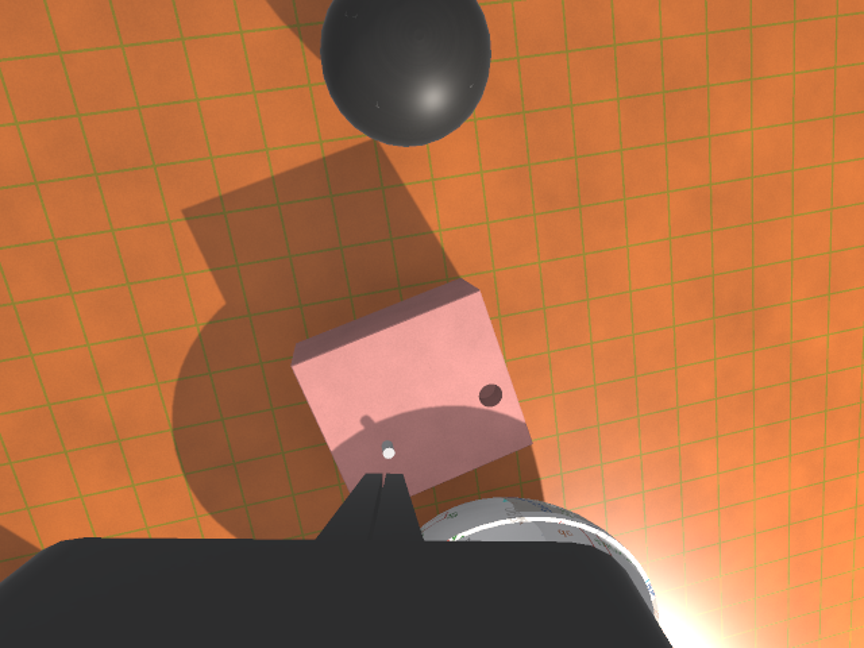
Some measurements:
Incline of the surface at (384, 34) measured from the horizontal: 23 deg
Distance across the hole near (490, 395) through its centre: 1 cm
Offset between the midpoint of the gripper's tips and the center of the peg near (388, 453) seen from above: 4 cm
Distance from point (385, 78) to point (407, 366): 12 cm
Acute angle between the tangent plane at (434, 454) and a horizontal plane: 0 deg
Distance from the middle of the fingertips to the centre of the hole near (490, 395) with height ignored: 6 cm
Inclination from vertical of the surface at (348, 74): 39 deg
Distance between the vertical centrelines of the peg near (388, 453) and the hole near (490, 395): 5 cm
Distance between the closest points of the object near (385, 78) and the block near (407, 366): 6 cm
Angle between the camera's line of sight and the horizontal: 74 deg
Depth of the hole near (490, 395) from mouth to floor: 1 cm
